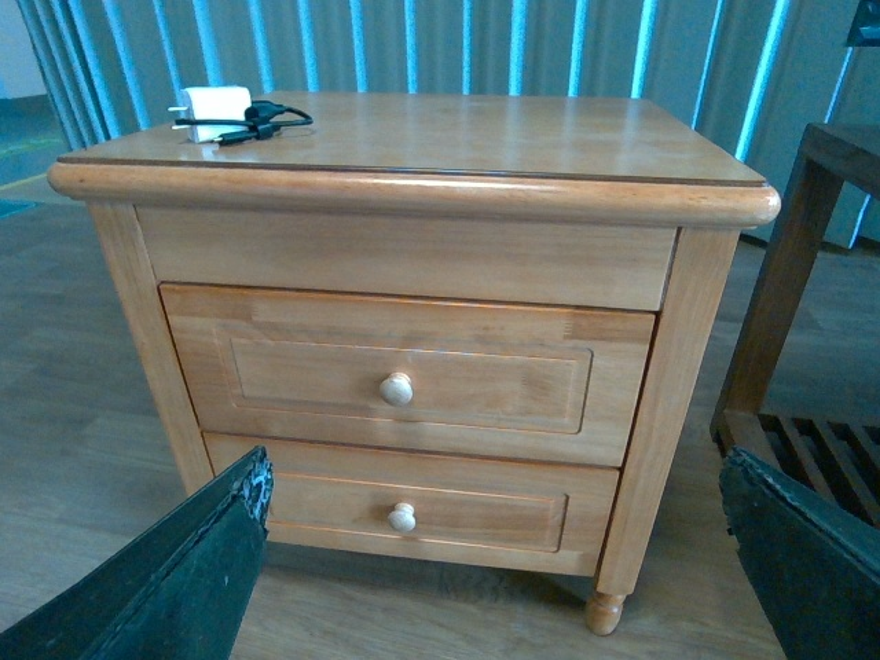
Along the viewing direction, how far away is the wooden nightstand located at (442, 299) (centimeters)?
39.2 cm

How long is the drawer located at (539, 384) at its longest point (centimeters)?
36.6 cm

